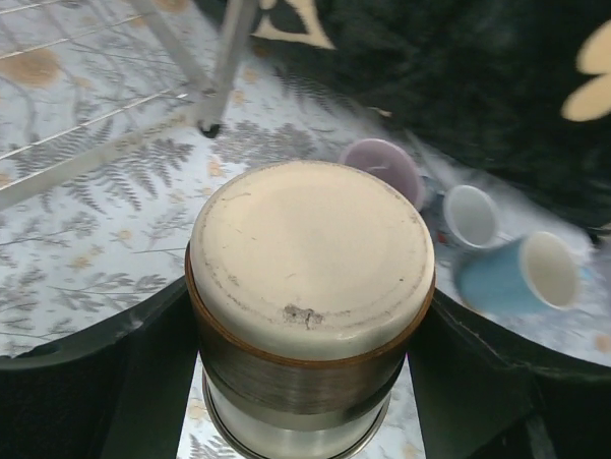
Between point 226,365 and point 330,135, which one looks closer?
point 226,365

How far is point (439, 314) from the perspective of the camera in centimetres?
10.2

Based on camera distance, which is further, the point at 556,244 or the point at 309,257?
the point at 556,244

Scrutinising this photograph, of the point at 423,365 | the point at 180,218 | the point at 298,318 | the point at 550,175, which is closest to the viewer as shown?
the point at 298,318

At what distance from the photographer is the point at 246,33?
1.006 feet

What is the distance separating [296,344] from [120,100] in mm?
392

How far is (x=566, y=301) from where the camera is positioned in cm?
39.0

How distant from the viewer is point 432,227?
0.409 metres

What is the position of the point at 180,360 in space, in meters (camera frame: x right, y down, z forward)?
(-0.038, 0.040, 0.119)

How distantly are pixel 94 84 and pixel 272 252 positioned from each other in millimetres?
387

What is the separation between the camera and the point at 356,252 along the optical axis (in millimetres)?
100

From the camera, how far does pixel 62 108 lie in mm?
373

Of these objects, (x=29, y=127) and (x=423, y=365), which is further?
(x=29, y=127)

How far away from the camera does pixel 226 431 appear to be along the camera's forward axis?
0.136 meters

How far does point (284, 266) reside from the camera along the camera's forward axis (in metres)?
0.095

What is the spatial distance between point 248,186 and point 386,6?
0.295m

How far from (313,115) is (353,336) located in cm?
42.4

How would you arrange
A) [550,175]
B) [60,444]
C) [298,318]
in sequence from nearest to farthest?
[60,444]
[298,318]
[550,175]

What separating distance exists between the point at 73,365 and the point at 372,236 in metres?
0.071

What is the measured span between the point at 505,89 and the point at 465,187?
0.100 m

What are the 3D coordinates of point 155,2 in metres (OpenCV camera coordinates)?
(-0.171, -0.257, 0.448)

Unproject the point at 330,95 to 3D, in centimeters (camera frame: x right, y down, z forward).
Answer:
(3.2, -16.9, 49.8)

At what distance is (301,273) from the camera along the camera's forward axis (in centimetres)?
9.4
